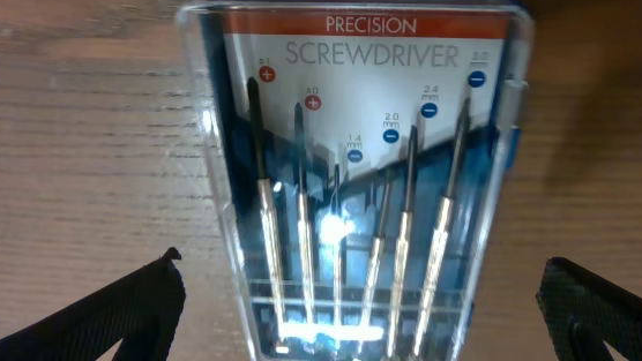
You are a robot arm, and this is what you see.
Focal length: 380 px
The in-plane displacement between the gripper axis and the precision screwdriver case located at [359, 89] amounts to 0.0 centimeters right and 4.7 centimeters up.
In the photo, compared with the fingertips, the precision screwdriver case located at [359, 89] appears higher.
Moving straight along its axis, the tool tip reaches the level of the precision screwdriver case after 1.9 centimeters.
